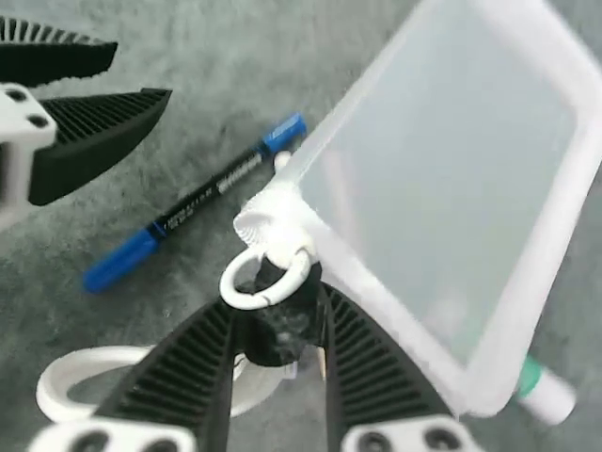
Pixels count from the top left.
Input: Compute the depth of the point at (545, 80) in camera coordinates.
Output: 260 millimetres, roughly.
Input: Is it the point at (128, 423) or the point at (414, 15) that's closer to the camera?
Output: I'd say the point at (128, 423).
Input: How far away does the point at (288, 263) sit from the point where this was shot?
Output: Depth: 129 millimetres.
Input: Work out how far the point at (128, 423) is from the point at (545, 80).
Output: Around 283 millimetres.
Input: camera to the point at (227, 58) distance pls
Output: Roughly 246 millimetres from the viewpoint.
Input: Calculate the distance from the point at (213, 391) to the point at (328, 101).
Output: Somewhere around 190 millimetres.
